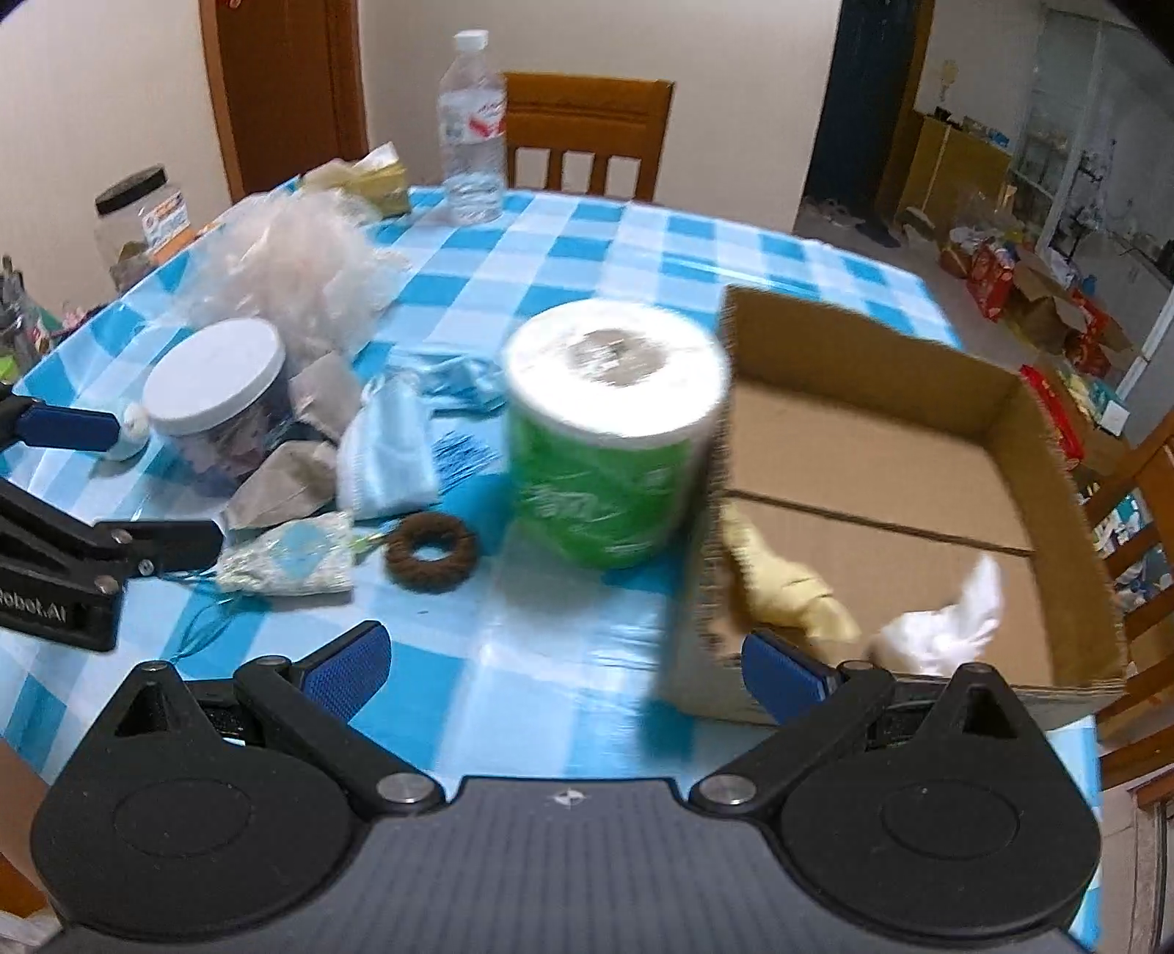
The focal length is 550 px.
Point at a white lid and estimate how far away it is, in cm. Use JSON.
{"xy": [226, 365], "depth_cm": 26.6}
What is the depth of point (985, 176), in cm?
221.9
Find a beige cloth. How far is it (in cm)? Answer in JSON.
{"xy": [789, 594], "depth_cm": 22.7}
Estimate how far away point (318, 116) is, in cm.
161.0
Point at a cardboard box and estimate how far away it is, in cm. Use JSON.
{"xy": [878, 455], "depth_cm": 32.2}
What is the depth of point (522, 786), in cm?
6.2
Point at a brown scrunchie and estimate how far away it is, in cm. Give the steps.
Pixel: (446, 531)
Endpoints: (431, 511), (431, 592)
Apparent span = 592 - 511 = 81 px
Real span ≈ 4.1 cm
Distance from the camera = focal length · real span / apparent span = 550 · 4.1 / 81 = 27.8 cm
